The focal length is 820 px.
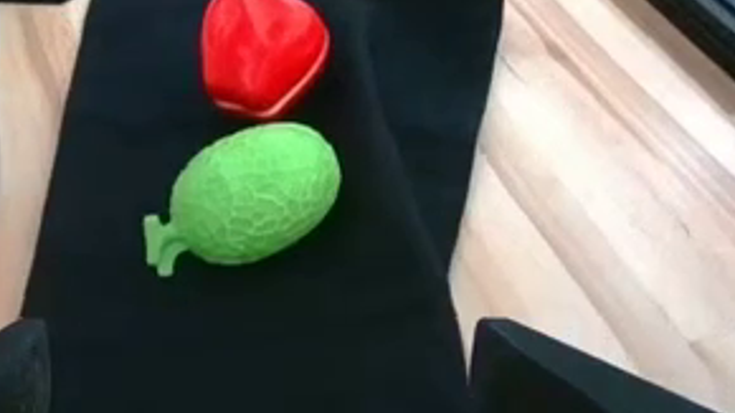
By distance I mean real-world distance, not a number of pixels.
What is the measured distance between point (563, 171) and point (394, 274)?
10.7cm

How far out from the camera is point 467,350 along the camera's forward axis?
0.32 meters

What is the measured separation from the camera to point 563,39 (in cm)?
44.2

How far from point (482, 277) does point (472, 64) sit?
12.4 cm

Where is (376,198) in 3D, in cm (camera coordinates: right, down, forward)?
(0.2, -0.3, 33.2)

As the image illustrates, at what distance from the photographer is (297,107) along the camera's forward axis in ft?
1.23

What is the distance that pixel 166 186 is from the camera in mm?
343

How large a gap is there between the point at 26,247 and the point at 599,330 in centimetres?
22.4

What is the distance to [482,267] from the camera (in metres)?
0.34

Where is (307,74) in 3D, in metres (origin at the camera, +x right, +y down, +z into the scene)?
(-0.027, -0.058, 0.369)

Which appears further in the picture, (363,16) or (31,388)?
(363,16)

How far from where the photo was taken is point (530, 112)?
0.40m

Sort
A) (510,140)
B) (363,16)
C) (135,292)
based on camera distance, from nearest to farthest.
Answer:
(135,292) < (510,140) < (363,16)

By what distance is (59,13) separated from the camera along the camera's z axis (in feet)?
1.41

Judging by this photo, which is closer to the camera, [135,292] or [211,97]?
[135,292]

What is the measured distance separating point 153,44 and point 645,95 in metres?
0.24

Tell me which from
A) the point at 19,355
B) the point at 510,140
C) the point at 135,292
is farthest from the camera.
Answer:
the point at 510,140

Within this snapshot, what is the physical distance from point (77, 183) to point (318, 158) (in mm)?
108

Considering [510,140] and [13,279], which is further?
[510,140]

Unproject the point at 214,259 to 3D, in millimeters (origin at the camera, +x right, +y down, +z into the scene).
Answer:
(-59, 20, 311)

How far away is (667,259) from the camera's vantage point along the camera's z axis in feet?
1.15

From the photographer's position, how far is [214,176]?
0.30 meters

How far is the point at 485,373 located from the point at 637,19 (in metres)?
0.38
